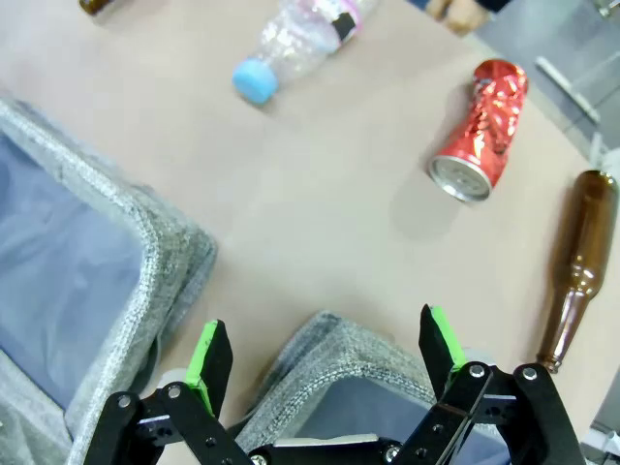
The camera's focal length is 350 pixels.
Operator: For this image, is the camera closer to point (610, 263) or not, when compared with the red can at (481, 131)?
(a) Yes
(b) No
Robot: (b) No
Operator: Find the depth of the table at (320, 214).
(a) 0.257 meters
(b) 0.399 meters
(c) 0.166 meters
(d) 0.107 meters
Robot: (a) 0.257 meters
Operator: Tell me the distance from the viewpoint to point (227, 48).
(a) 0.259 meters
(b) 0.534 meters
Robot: (a) 0.259 meters
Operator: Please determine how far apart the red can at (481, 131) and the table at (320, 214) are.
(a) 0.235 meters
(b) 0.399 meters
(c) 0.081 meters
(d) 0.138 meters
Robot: (d) 0.138 meters
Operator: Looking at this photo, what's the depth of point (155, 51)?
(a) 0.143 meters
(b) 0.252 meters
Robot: (b) 0.252 meters
